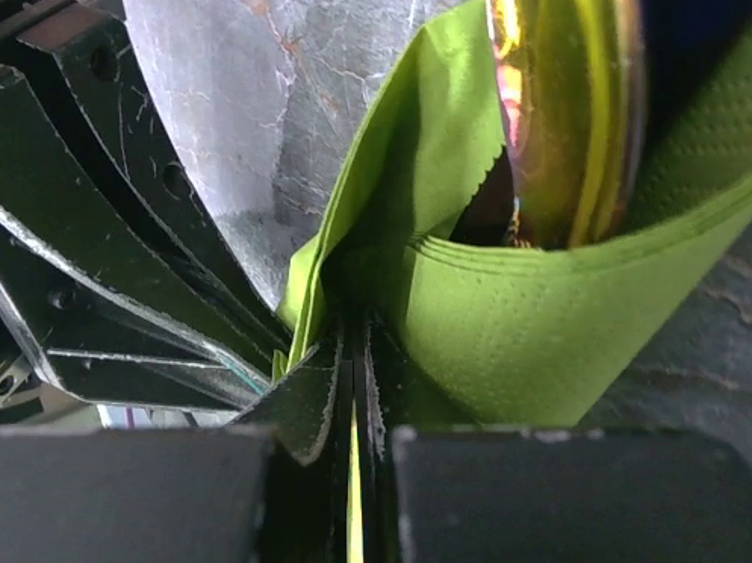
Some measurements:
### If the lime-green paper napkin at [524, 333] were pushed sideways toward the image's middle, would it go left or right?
left

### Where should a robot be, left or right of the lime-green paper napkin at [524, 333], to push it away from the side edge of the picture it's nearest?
right

